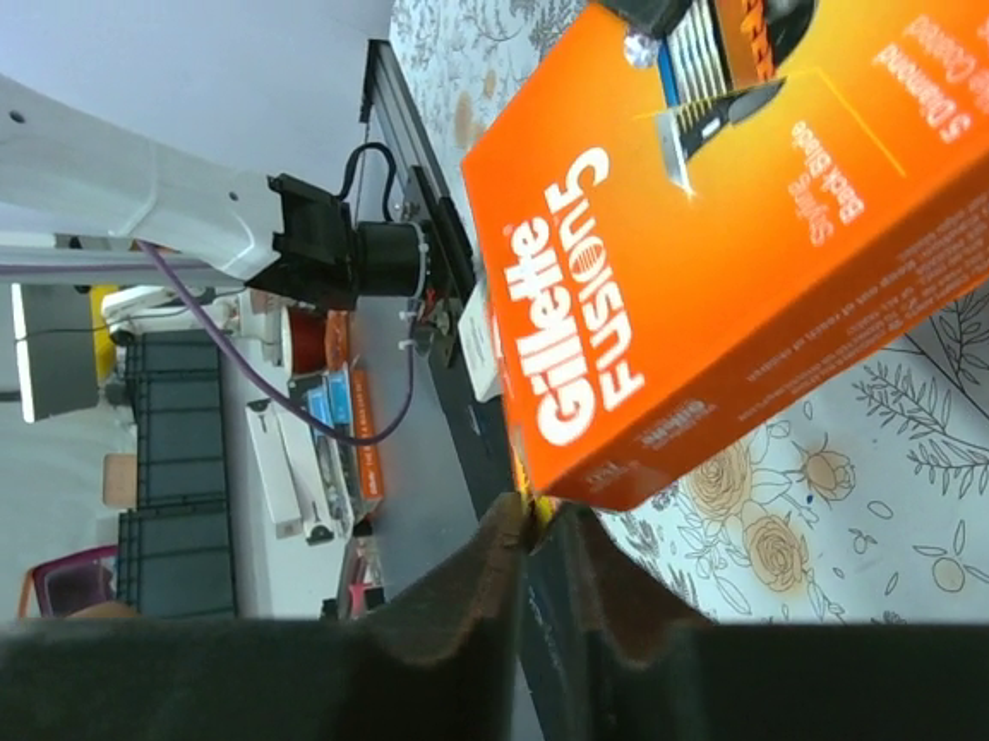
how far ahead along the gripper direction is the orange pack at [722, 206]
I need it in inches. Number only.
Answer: 0.6
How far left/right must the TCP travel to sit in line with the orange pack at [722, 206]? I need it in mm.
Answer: right: 29
